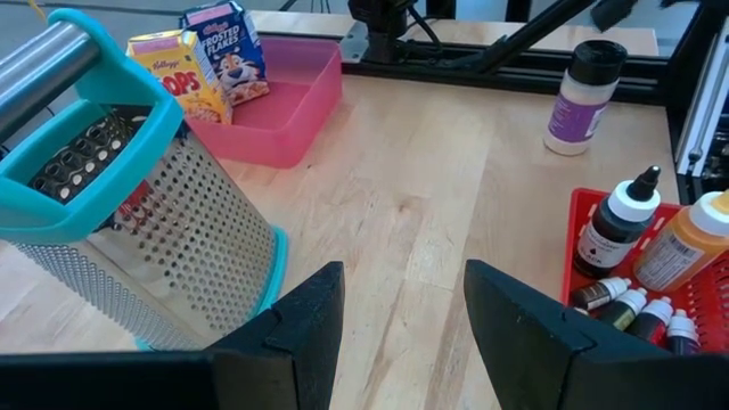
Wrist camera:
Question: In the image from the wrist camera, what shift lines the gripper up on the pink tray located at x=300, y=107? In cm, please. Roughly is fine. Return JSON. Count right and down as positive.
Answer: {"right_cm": -9, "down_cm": -2}

